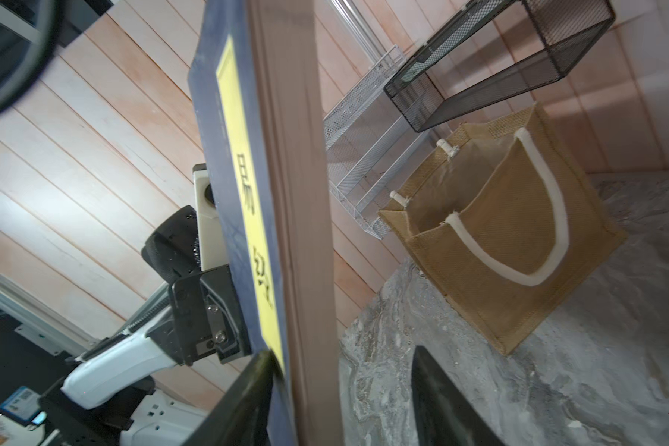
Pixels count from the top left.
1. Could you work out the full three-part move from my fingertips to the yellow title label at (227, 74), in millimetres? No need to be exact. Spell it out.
Left: thirty-four millimetres, up: ninety-one millimetres, forward: eighteen millimetres
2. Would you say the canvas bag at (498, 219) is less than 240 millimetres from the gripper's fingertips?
No
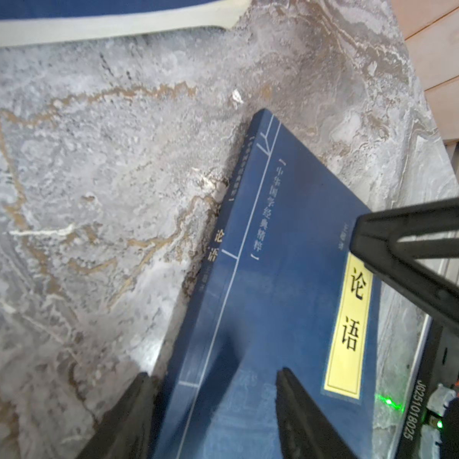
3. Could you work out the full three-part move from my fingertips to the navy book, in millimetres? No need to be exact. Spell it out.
Right: thirty-three millimetres, up: four millimetres, forward: thirty-two millimetres
